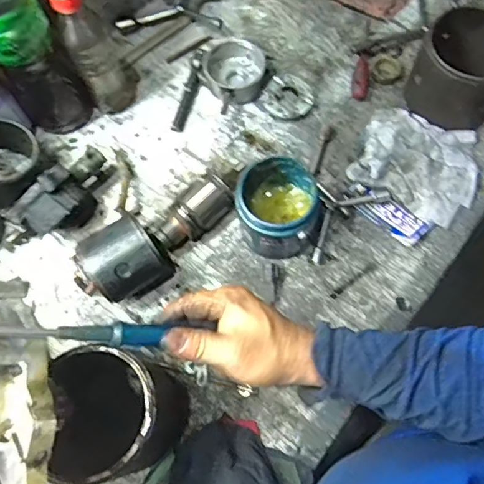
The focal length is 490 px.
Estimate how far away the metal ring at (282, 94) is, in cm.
68.8
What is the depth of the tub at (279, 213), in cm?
57.4
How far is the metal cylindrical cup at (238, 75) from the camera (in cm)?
68.1
